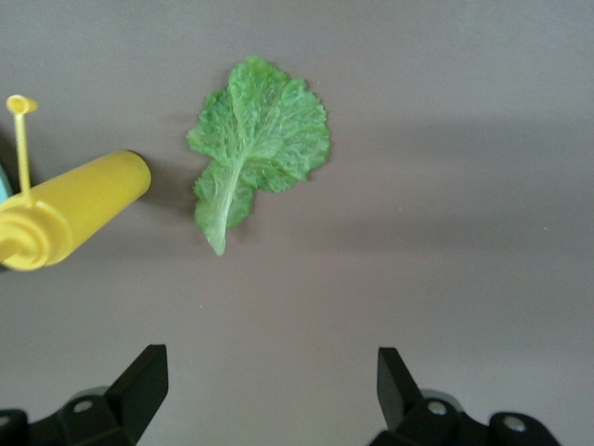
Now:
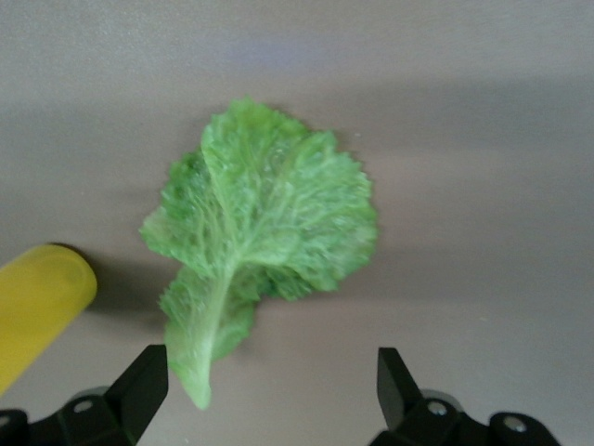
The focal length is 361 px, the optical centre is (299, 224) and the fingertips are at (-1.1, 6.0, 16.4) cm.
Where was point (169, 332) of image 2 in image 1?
[198, 207]
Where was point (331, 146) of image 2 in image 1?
[302, 86]
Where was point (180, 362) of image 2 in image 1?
[208, 222]
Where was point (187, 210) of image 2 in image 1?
[214, 128]
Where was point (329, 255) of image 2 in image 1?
[300, 156]
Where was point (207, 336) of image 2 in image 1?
[225, 204]
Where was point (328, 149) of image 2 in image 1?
[300, 88]
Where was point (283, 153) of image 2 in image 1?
[274, 92]
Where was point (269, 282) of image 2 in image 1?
[263, 179]
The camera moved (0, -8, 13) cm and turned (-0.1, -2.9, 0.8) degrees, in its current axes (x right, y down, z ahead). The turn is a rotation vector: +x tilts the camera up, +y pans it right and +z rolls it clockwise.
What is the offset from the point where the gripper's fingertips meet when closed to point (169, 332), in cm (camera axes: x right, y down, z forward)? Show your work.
Match in image 1: (198, 207)
Lens distortion: small
With the camera's turn undone = (198, 207) rotated by (0.1, 2.9, -0.8) degrees = (217, 208)
Parallax in y = 208 - 332 = -124 px
Pixels from centre = 208 - 224 = -16 px
Depth = (focal length × move down - pixels from centre × move ahead) / parallax = (361 × (-8) - (-16) × 13) / (-124) = (-2888 - (-208)) / (-124) = -2680 / (-124) = 21.6 cm
Right of the camera = (x - centre x) × depth / focal length = (169 - 299) × 21.6 / 361 = -7.8 cm
Down from the camera = (y - centre y) × depth / focal length = (332 - 224) × 21.6 / 361 = 6.5 cm
Offset = (right, down, depth) - fingertips = (-7.8, 6.5, 21.6) - (-1.1, 6.0, 16.4) = (-6.7, 0.5, 5.2) cm
Between the fingers? no
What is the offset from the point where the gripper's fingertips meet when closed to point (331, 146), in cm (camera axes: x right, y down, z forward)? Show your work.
Match in image 1: (302, 86)
Lens distortion: small
With the camera's turn undone = (302, 86) rotated by (0.1, 2.9, -0.8) degrees = (318, 85)
Parallax in y = 85 - 146 = -61 px
Pixels from centre = 85 - 224 = -139 px
Depth = (focal length × move down - pixels from centre × move ahead) / parallax = (361 × (-8) - (-139) × 13) / (-61) = (-2888 - (-1807)) / (-61) = -1081 / (-61) = 17.7 cm
Right of the camera = (x - centre x) × depth / focal length = (331 - 299) × 17.7 / 361 = 1.6 cm
Down from the camera = (y - centre y) × depth / focal length = (146 - 224) × 17.7 / 361 = -3.8 cm
Offset = (right, down, depth) - fingertips = (1.6, -3.8, 17.7) - (-1.1, 6.0, 16.4) = (2.7, -9.8, 1.3) cm
Between the fingers? no
